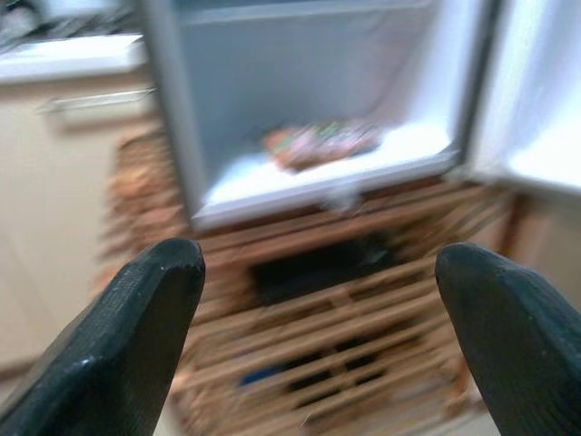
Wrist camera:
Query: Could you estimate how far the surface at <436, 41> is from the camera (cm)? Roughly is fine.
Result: 49 cm
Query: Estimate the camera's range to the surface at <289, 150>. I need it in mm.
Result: 468 mm
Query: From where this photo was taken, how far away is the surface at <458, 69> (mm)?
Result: 466 mm
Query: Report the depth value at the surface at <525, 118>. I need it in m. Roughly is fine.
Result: 0.37 m
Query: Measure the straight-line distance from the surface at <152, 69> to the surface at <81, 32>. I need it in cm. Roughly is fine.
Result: 65 cm
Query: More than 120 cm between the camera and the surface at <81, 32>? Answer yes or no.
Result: No
